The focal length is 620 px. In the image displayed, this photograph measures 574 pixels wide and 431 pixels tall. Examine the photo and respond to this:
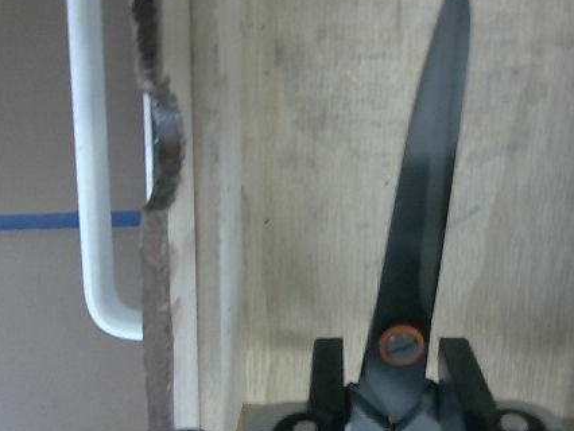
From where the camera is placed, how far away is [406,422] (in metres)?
0.151

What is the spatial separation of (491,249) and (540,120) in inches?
2.27

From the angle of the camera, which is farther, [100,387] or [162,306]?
[100,387]

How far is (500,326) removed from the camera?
0.877ft

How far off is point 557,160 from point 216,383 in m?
0.163

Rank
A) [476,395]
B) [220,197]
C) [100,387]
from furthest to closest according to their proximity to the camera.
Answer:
[100,387]
[220,197]
[476,395]

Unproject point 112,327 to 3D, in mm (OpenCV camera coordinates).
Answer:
(-74, 48, 274)

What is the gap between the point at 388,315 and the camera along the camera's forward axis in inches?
5.88

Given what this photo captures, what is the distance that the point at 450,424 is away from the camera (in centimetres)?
14.3

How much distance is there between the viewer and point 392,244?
0.144 meters

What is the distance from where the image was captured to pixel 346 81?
248 millimetres

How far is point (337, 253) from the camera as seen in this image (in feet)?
0.864

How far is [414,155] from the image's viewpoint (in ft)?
0.445

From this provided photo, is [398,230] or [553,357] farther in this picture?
[553,357]

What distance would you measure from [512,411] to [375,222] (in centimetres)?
14.7

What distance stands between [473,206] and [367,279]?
0.179 feet

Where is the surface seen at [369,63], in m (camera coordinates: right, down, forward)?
(0.033, -0.061, 0.246)

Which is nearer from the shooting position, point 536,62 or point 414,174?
point 414,174

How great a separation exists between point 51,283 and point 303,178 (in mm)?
221

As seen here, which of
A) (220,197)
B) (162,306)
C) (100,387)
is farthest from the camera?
(100,387)

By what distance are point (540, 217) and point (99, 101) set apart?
0.186 meters

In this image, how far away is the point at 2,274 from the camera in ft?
1.329

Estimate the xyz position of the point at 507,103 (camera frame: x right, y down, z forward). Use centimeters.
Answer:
(8.9, -4.6, 24.4)
